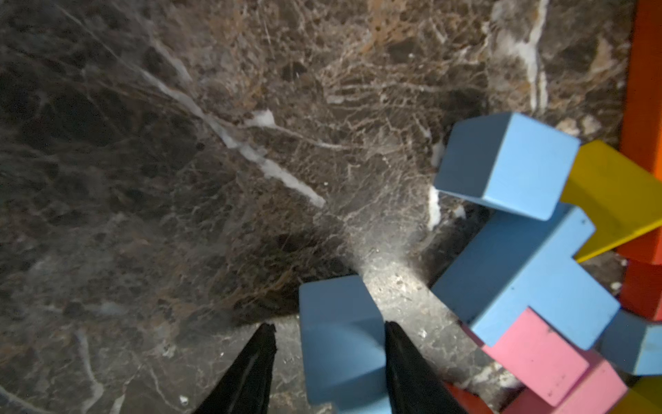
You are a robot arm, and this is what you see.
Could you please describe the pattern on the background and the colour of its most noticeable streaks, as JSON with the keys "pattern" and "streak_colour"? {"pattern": "veined", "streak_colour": "white"}
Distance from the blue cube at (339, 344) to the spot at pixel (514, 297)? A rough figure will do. Approx. 3 inches.
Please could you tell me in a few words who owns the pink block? Sorry, the photo can't show that.
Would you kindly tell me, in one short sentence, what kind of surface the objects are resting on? They are resting on a dark brown and grey surface that looks like marble.
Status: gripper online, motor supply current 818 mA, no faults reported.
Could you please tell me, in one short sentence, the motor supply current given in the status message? The motor supply current is 818 mA.
